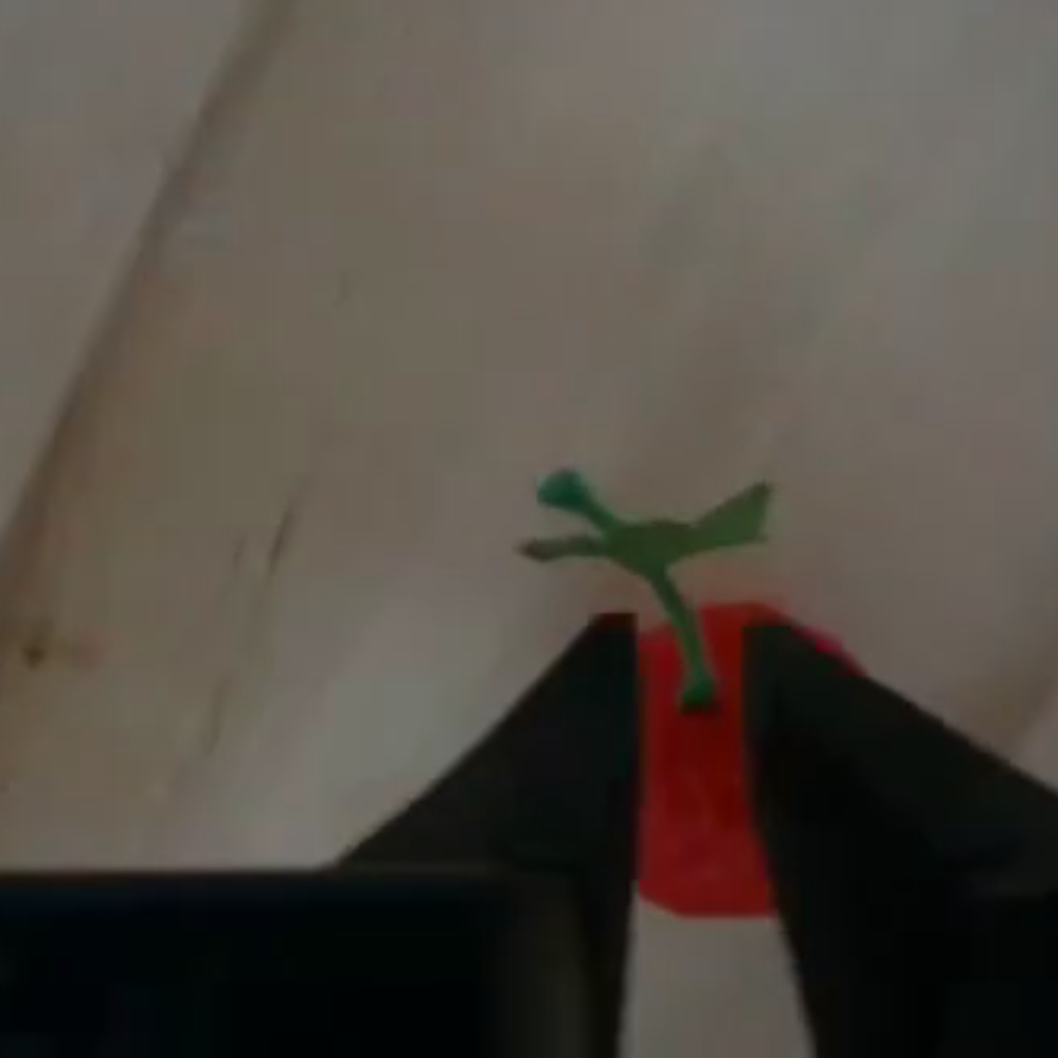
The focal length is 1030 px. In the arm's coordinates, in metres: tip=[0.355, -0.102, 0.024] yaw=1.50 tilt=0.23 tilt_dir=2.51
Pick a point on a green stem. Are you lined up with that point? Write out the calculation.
Green stem: at (659, 544)
Going straight down, the gripper lands at: (653, 618)
Gap right in the image ≈ 0.002 m
Gap up in the image ≈ 0.008 m
Image right, in the arm's axes = (cos(yaw), sin(yaw)) = (cos(1.50), sin(1.50)) = (0.071, 0.997)
Image up, in the arm's axes = (-sin(yaw), cos(yaw)) = (-0.997, 0.071)
Move = gap right × image right + gap up × image up = 0.002 × (0.071, 0.997) + 0.008 × (-0.997, 0.071) = (-0.008, 0.003) m
New position = tip + move = (0.355, -0.102) + (-0.008, 0.003) = (0.347, -0.099) m
Length of the move = √((-0.008)² + 0.003²) = 0.009 m
Lined up (within 0.02 m)? 0.009 < 0.02, so yes
